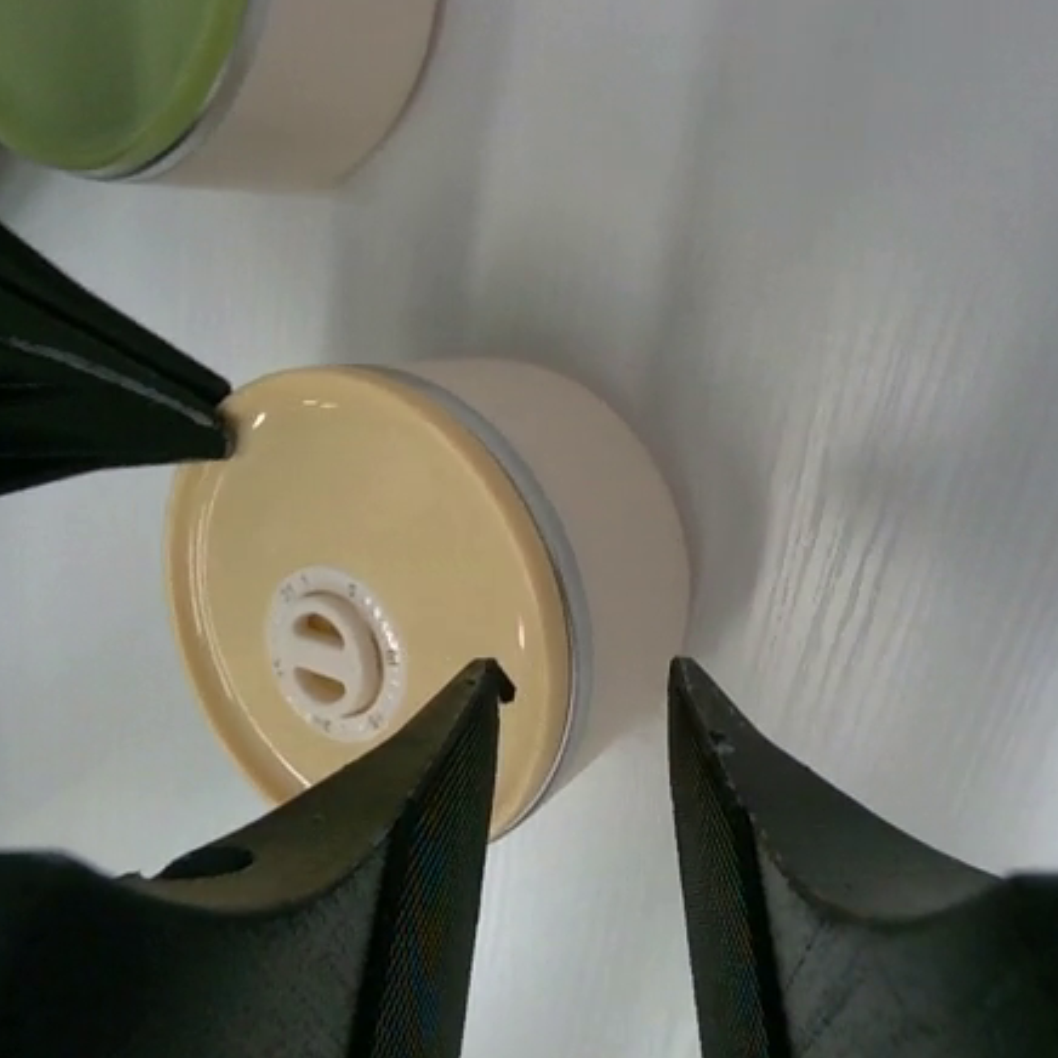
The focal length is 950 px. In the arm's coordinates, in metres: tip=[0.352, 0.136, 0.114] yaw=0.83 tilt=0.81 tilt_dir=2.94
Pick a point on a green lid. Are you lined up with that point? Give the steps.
Green lid: pixel (86, 59)
Going straight down, the gripper lands at: (771, 559)
Gap right in the image ≈ -0.144 m
Gap up in the image ≈ 0.114 m
Image right, in the arm's axes = (cos(yaw), sin(yaw)) = (cos(0.83), sin(0.83)) = (0.675, 0.738)
Image up, in the arm's axes = (-sin(yaw), cos(yaw)) = (-0.738, 0.675)
Move = gap right · image right + gap up · image up = -0.144 · (0.675, 0.738) + 0.114 · (-0.738, 0.675) = (-0.181, -0.029) m
Target = tip + move = (0.352, 0.136) + (-0.181, -0.029) = (0.171, 0.107) m
Distance to move = √((-0.181)² + (-0.029)²) = 0.183 m
Lined up (within 0.02 m)? 0.183 ≥ 0.02, so no
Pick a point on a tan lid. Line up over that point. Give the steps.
Tan lid: pixel (362, 552)
Going straight down, the gripper lands at: (771, 559)
Gap right in the image ≈ -0.073 m
Gap up in the image ≈ 0.007 m
Image right, in the arm's axes = (cos(yaw), sin(yaw)) = (cos(0.83), sin(0.83)) = (0.675, 0.738)
Image up, in the arm's axes = (-sin(yaw), cos(yaw)) = (-0.738, 0.675)
Move = gap right · image right + gap up · image up = -0.073 · (0.675, 0.738) + 0.007 · (-0.738, 0.675) = (-0.054, -0.049) m
Target = tip + move = (0.352, 0.136) + (-0.054, -0.049) = (0.298, 0.087) m
Distance to move = √((-0.054)² + (-0.049)²) = 0.073 m
Lined up before moving (within 0.02 m)? 0.073 ≥ 0.02, so no
